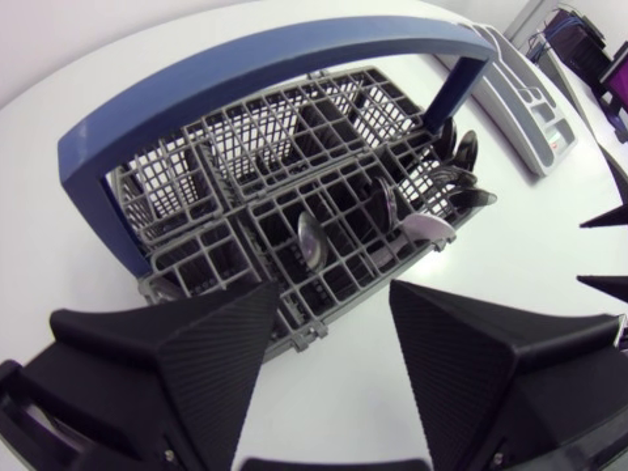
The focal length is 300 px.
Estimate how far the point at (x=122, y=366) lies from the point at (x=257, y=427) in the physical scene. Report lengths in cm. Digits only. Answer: 22.5
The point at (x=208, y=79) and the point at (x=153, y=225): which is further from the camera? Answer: point at (x=153, y=225)
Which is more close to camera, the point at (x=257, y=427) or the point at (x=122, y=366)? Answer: point at (x=122, y=366)
